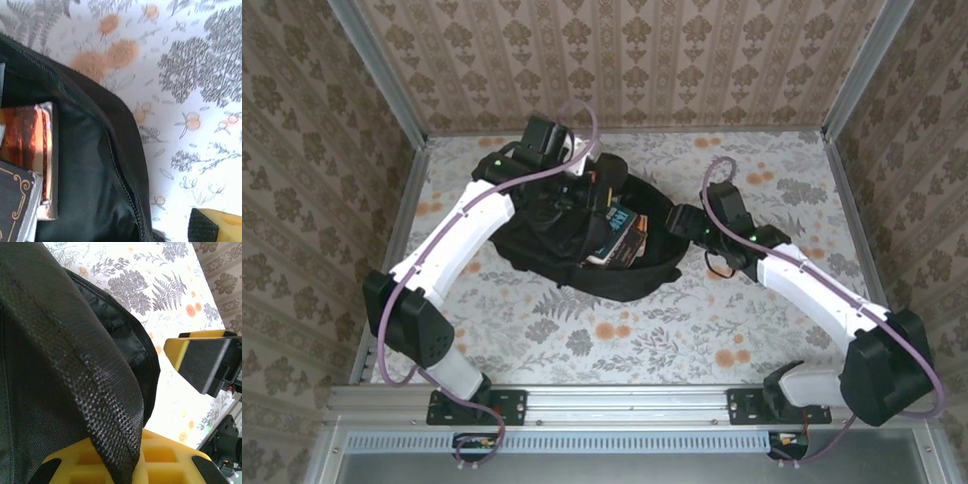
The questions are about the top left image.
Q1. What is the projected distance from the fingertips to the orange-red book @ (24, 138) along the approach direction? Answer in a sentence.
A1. Along where the gripper points, the separation between its tips and the orange-red book @ (24, 138) is 15 centimetres.

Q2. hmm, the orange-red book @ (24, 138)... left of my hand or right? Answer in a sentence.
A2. In this image, the orange-red book @ (24, 138) sits on the gripper's left.

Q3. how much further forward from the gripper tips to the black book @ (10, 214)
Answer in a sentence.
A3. Only counting the approach direction, the black book @ (10, 214) is forward of the fingertip plane by 9 centimetres.

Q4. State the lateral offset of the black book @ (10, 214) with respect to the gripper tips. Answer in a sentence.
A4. The left/right gap between the gripper fingers and the black book @ (10, 214) measures 6 centimetres left.

